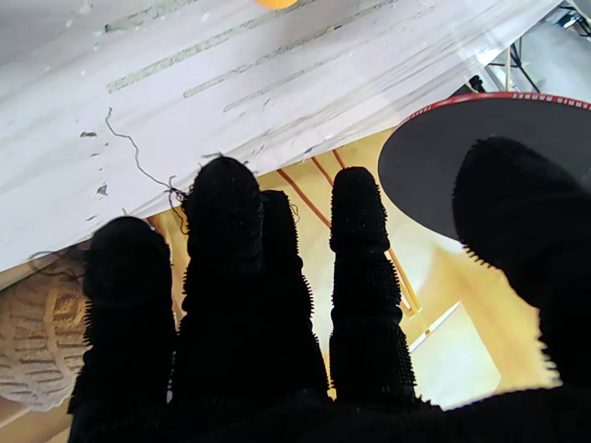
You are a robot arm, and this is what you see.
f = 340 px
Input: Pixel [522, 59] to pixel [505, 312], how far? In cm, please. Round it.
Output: roughly 312 cm
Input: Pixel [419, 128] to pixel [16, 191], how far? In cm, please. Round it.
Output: roughly 30 cm
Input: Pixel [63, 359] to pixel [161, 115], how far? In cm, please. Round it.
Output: roughly 35 cm
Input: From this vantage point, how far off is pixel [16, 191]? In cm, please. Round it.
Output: roughly 25 cm
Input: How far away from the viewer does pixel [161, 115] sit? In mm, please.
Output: roughly 272 mm
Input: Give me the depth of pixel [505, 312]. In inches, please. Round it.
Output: roughly 30 in
